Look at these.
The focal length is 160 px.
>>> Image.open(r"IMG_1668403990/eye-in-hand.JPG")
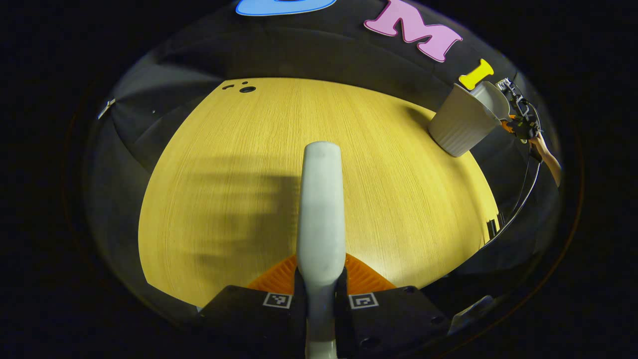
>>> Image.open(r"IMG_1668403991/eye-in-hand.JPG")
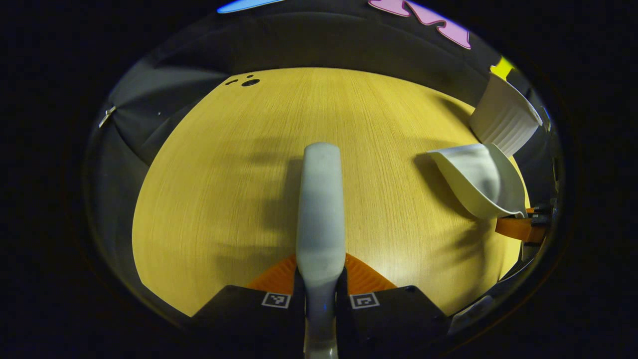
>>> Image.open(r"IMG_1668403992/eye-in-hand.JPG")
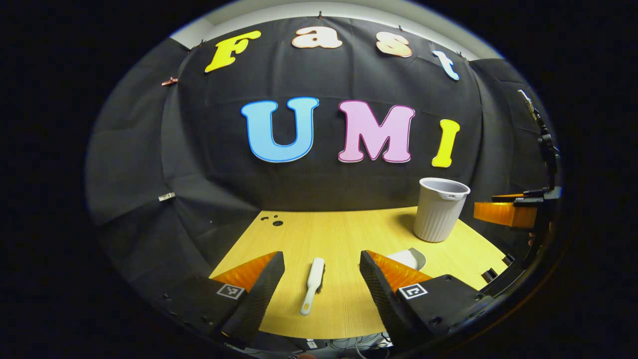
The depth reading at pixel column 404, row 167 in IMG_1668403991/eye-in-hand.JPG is 8.2 inches.
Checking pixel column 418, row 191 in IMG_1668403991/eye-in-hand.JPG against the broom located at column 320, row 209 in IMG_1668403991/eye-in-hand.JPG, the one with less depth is the broom located at column 320, row 209 in IMG_1668403991/eye-in-hand.JPG.
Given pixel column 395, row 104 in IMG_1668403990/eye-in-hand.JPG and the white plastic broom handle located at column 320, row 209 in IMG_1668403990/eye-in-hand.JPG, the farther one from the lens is pixel column 395, row 104 in IMG_1668403990/eye-in-hand.JPG.
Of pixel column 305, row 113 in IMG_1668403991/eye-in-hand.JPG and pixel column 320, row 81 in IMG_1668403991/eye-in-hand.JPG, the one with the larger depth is pixel column 320, row 81 in IMG_1668403991/eye-in-hand.JPG.
